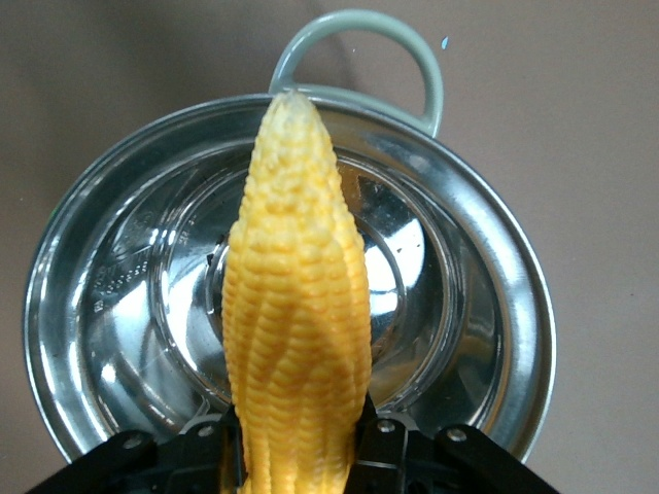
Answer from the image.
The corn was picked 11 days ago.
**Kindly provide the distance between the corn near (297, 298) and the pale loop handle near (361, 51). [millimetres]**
227 millimeters.

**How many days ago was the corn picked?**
11 days ago

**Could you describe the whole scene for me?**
A black gripper at the bottom of the view holds a yellow ear of corn upright in the frame. Behind it, a round, shiny metal pan with a pale green loop handle rests on a plain brownish-grey surface.

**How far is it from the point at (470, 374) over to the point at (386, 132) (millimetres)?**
127 millimeters.

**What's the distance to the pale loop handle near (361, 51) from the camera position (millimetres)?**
272 millimeters.

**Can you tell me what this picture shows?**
It shows a yellow ear of corn held by a black gripper above a shiny metal pan.

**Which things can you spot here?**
An ear of corn, a shiny metal pan with a pale green loop handle, and a black gripper.

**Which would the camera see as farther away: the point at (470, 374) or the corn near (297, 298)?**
The point at (470, 374).

